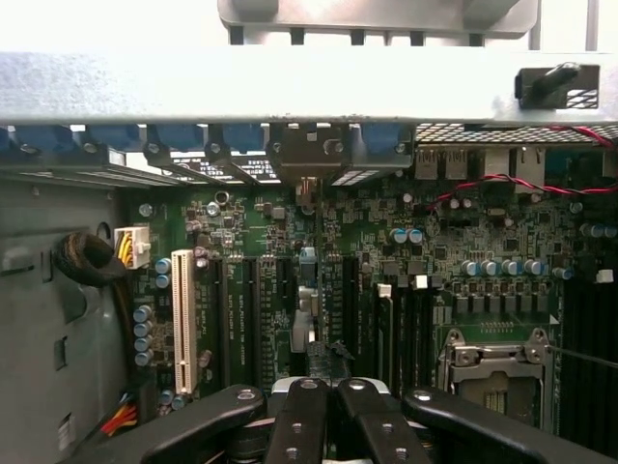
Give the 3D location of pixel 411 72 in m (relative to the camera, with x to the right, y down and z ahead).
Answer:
(0.023, -0.037, 0.085)

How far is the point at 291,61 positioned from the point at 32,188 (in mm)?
136

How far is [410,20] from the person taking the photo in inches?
9.67

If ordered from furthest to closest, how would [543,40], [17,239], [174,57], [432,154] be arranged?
[543,40] > [432,154] > [17,239] > [174,57]

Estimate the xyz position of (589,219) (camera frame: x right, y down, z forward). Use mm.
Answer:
(181, -11, 241)

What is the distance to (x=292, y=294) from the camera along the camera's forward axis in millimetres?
236

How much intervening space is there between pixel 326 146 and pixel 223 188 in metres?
0.125

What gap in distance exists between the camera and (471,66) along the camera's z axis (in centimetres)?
8.5

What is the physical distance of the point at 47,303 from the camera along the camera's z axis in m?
0.169

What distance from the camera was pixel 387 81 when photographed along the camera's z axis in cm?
8.5

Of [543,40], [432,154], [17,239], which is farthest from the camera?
[543,40]

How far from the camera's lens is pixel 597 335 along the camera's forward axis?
243mm

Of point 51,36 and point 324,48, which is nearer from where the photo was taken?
point 324,48

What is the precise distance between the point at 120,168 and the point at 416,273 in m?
0.175

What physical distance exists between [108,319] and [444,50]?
221mm

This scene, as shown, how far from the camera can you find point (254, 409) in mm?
95

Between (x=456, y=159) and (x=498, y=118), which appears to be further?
(x=456, y=159)

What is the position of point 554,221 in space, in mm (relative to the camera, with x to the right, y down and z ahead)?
(157, -9, 240)

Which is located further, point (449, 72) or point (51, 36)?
point (51, 36)

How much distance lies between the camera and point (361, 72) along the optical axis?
8.4 centimetres

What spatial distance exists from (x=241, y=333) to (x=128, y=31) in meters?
0.206

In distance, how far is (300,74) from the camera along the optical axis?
0.084m

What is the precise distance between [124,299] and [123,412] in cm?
6.3
